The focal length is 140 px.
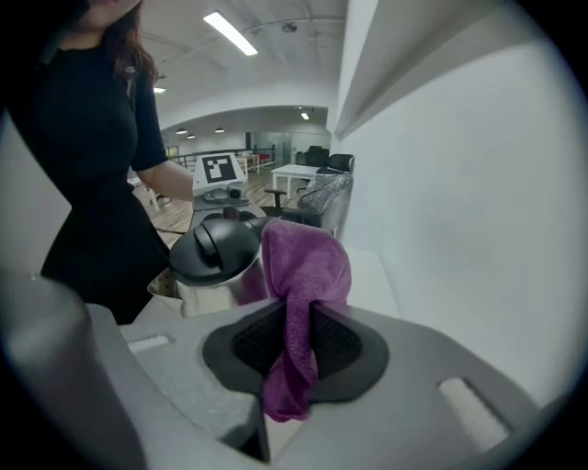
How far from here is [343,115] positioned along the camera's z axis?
3.603 ft

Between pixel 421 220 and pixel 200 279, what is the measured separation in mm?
478

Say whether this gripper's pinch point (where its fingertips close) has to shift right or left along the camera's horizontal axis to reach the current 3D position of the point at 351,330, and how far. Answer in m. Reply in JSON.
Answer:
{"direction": "right", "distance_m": 0.036}

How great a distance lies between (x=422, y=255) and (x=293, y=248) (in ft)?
1.24

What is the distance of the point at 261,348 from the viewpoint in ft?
0.25

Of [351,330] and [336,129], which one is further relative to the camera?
[336,129]

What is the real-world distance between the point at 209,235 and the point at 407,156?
58.9 centimetres

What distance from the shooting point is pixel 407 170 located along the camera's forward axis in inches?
14.79

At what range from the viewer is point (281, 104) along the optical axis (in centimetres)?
225.9

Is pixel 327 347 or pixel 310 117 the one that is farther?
pixel 310 117

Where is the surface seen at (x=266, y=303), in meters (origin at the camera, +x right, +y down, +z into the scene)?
(-0.022, 0.054, 0.093)

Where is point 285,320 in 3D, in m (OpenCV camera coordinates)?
(-0.009, 0.071, 0.096)

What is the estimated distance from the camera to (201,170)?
209 mm

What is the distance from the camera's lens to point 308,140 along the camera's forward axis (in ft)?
15.78

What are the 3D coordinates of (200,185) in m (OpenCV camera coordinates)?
(-0.166, -0.076, 0.204)

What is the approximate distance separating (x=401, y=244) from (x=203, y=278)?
507 mm

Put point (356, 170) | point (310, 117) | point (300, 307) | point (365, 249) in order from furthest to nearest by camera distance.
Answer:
point (310, 117)
point (356, 170)
point (365, 249)
point (300, 307)

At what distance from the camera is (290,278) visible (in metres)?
0.10

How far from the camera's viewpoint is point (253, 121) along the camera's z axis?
14.622 feet

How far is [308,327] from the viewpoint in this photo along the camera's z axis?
3.69 inches

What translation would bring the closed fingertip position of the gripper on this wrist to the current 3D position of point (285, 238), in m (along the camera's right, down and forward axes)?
(-0.002, -0.046, 0.002)

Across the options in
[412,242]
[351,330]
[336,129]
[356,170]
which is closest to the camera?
[351,330]

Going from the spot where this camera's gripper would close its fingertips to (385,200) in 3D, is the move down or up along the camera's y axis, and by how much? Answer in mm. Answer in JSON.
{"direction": "up", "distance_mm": 179}

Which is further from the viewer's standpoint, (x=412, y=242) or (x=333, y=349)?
(x=412, y=242)

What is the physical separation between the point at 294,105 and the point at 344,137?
1.37 meters

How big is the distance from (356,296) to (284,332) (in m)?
0.34

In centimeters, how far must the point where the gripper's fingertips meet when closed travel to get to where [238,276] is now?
4.9
